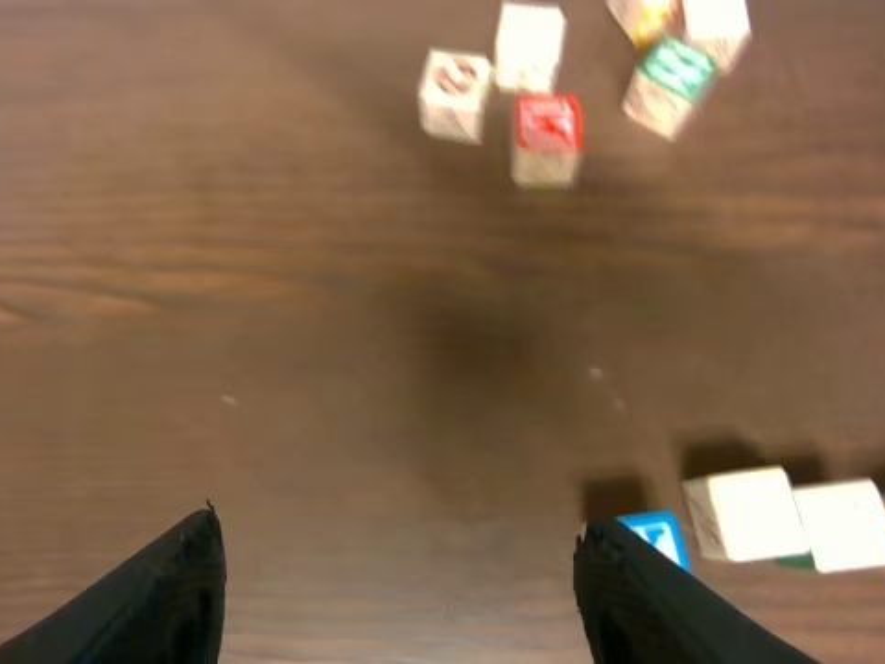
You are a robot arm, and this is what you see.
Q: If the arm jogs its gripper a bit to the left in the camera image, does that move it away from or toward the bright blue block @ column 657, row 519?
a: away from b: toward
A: a
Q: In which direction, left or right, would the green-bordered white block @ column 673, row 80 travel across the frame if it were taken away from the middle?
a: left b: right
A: b
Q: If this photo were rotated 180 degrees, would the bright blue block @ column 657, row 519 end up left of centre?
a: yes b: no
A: a
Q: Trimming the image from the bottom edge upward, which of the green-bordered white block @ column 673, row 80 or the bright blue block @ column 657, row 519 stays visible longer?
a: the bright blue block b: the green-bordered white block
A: b
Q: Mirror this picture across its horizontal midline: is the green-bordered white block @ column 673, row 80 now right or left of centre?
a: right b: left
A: a
